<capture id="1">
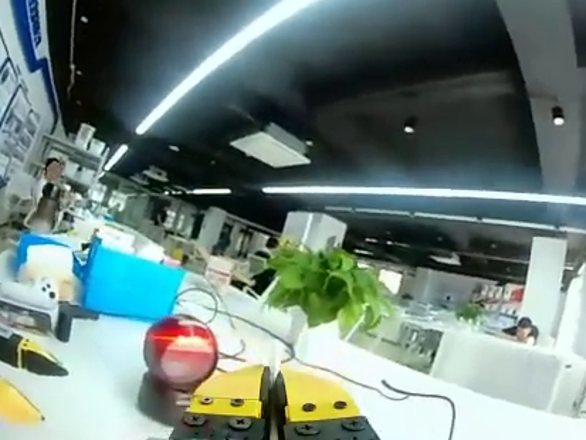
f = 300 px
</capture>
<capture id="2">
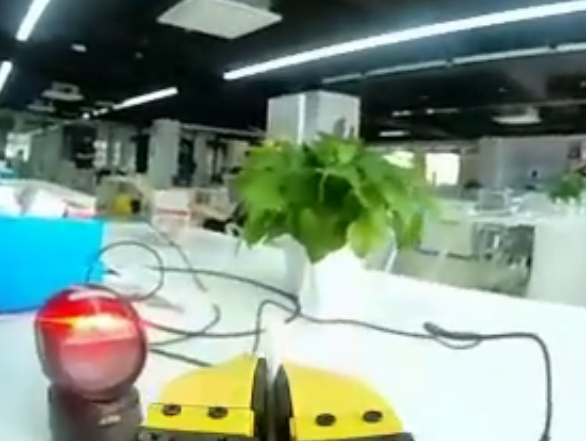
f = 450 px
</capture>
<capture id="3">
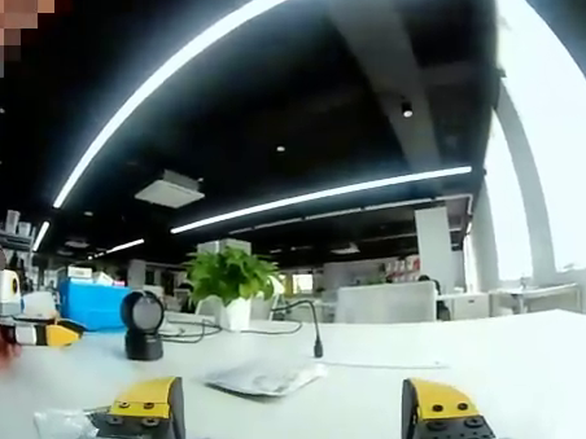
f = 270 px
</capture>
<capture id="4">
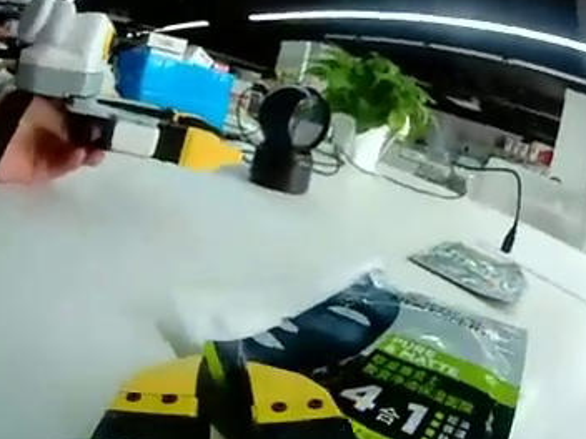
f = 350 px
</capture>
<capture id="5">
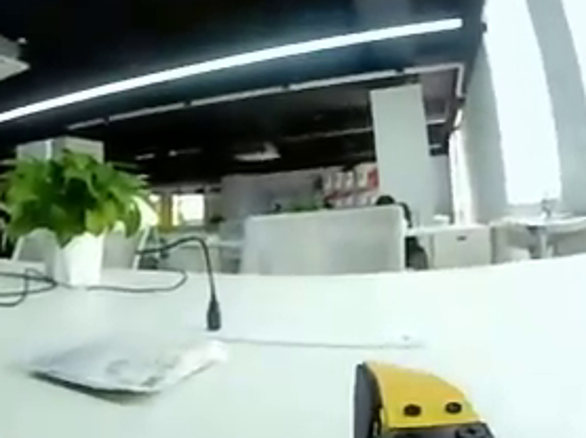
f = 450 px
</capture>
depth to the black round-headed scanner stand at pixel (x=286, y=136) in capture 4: 0.43 m
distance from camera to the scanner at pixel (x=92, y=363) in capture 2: 0.31 m
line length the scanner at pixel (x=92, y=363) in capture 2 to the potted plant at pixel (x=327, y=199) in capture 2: 0.49 m
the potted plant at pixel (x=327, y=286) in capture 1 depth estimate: 0.74 m
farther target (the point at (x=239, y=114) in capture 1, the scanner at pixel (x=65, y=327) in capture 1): the point at (x=239, y=114) in capture 1
